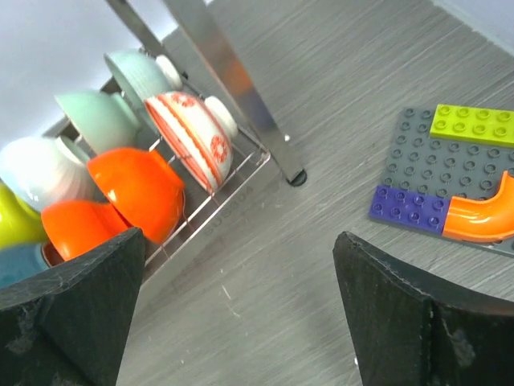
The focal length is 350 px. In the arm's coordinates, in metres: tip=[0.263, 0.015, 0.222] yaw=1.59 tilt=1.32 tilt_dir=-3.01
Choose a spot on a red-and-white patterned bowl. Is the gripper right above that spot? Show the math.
Red-and-white patterned bowl: at (196, 125)
Spot straight below the gripper: (333, 301)
Offset right in the image ≈ -0.080 m
Offset up in the image ≈ 0.140 m
Image right, in the arm's axes = (cos(yaw), sin(yaw)) = (cos(1.59), sin(1.59)) = (-0.019, 1.000)
Image up, in the arm's axes = (-sin(yaw), cos(yaw)) = (-1.000, -0.019)
Move = offset right · image right + offset up · image up = -0.080 · (-0.019, 1.000) + 0.140 · (-1.000, -0.019) = (-0.138, -0.083) m
Goal = tip + move = (0.263, 0.015) + (-0.138, -0.083) = (0.125, -0.068) m
Length of the move = √((-0.138)² + (-0.083)²) = 0.161 m
Lined up (within 0.02 m)? 0.161 ≥ 0.02, so no
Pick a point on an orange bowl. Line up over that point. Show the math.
Orange bowl: at (142, 185)
Spot straight below the gripper: (333, 301)
Offset right in the image ≈ -0.140 m
Offset up in the image ≈ 0.097 m
Image right, in the arm's axes = (cos(yaw), sin(yaw)) = (cos(1.59), sin(1.59)) = (-0.019, 1.000)
Image up, in the arm's axes = (-sin(yaw), cos(yaw)) = (-1.000, -0.019)
Move = offset right · image right + offset up · image up = -0.140 · (-0.019, 1.000) + 0.097 · (-1.000, -0.019) = (-0.094, -0.142) m
Goal = tip + move = (0.263, 0.015) + (-0.094, -0.142) = (0.169, -0.127) m
Length of the move = √((-0.094)² + (-0.142)²) = 0.170 m
Lined up to begin with (within 0.02 m)? 0.170 ≥ 0.02, so no
